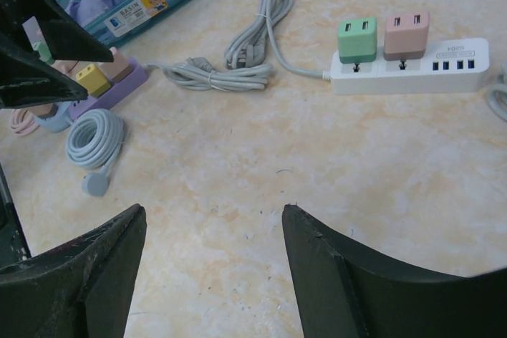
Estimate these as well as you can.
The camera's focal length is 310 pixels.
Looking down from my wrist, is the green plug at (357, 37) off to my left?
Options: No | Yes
No
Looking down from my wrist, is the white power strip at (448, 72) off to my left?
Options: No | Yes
No
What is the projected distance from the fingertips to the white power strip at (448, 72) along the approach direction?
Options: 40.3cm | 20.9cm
20.9cm
